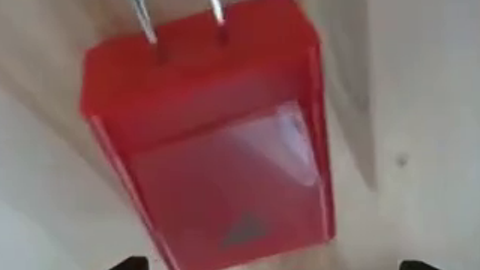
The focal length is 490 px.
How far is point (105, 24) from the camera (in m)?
0.102
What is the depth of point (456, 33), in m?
0.120
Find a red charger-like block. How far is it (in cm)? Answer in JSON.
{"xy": [201, 105], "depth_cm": 8.8}
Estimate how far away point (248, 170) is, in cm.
10.0
